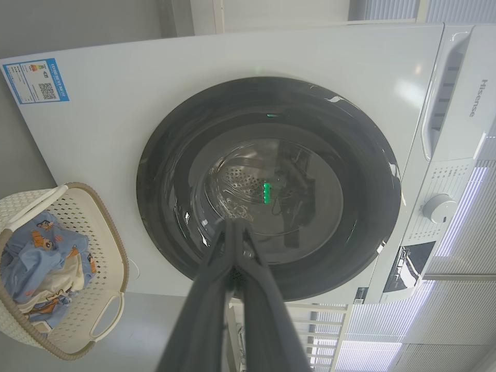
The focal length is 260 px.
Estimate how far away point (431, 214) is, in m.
0.436
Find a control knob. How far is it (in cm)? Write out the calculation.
Pixel: (439, 208)
Opposite edges: (430, 221), (449, 195)
Size in pixels = √((449 - 430)² + (221 - 195)²) = 32 px
Real size ≈ 5.3 cm
Depth = focal length · real size / size in pixels = 260 · 5.3 / 32 = 43.1 cm
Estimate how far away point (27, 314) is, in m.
0.392
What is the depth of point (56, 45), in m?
0.527
